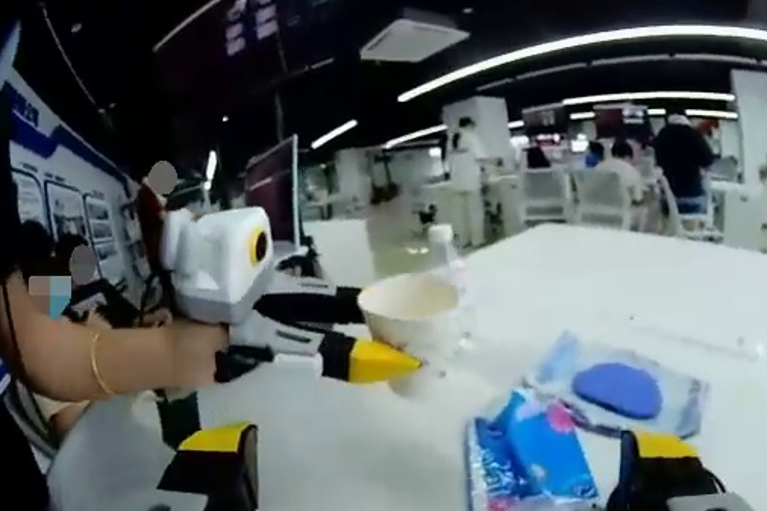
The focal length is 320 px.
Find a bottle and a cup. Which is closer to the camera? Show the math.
Bottle: pixel (452, 261), depth ≈ 43.3 cm
Cup: pixel (408, 308), depth ≈ 25.4 cm
Comparison: 25.4 < 43.3
Closer to the camera: cup
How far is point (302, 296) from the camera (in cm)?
24.4
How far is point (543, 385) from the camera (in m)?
0.338
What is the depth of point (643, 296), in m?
0.494
